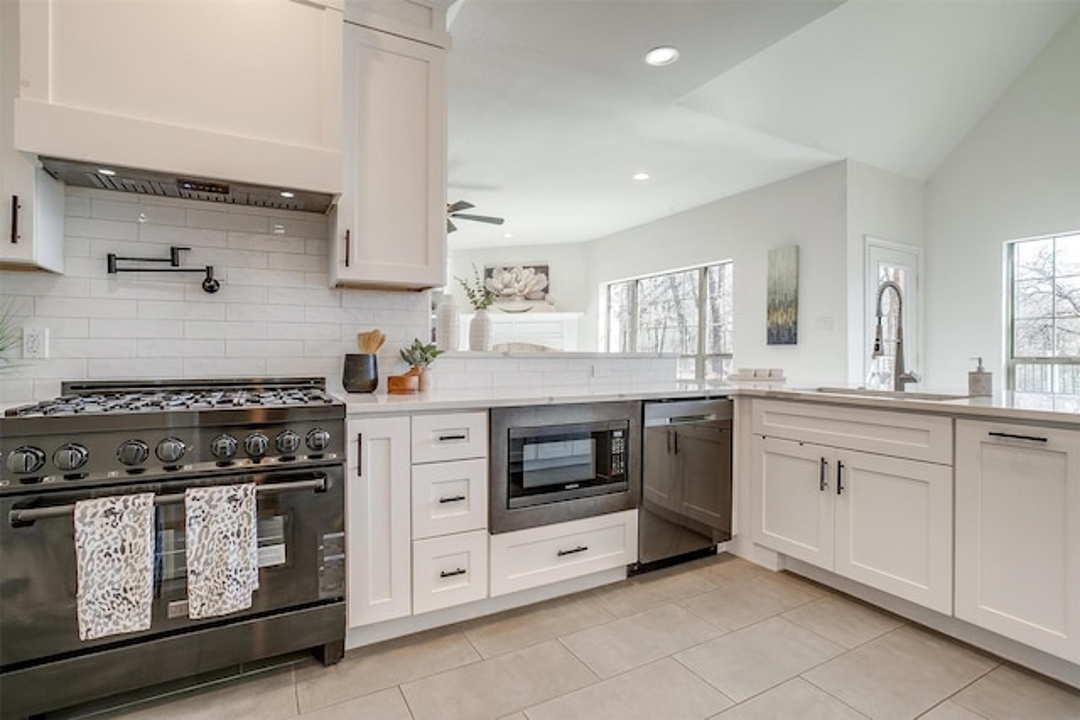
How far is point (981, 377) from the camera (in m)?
2.186
